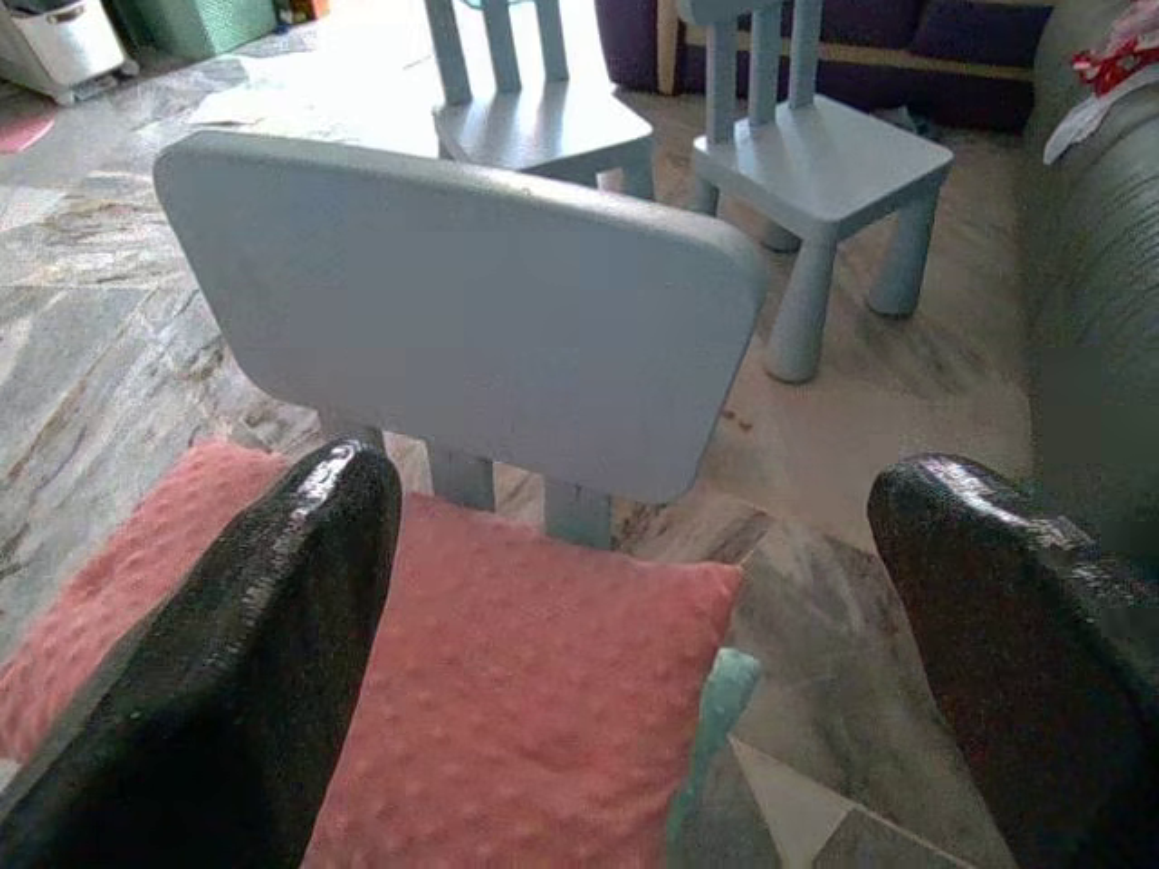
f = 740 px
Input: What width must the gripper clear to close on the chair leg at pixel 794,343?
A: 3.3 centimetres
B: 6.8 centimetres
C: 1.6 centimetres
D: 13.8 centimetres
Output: B
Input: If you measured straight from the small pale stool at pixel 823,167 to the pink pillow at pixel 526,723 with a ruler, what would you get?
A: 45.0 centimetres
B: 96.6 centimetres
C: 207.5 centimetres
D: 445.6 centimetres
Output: B
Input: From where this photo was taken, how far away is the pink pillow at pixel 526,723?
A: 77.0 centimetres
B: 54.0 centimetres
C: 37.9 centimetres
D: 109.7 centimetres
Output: C
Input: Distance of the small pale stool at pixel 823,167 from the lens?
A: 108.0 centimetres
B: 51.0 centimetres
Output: A
